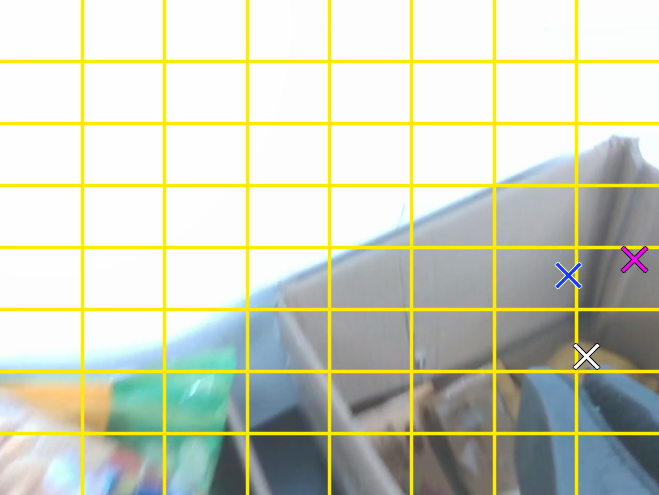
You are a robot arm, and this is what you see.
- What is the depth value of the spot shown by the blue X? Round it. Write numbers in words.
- fifty centimetres
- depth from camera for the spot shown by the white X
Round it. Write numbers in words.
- forty-nine centimetres
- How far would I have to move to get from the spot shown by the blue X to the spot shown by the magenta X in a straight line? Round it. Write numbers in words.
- five centimetres
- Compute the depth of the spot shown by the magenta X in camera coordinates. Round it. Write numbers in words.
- forty-six centimetres
